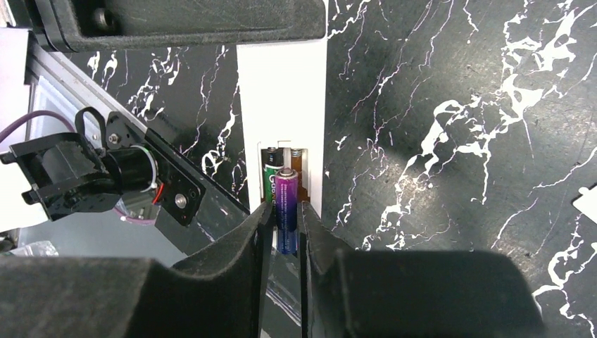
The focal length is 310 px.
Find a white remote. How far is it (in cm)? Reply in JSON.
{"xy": [281, 91], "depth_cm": 12.2}
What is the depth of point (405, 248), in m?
0.29
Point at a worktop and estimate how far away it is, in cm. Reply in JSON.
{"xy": [436, 105], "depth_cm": 25.7}
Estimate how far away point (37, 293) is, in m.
0.03
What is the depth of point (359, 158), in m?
0.30
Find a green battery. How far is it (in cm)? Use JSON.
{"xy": [271, 184], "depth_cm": 14.0}
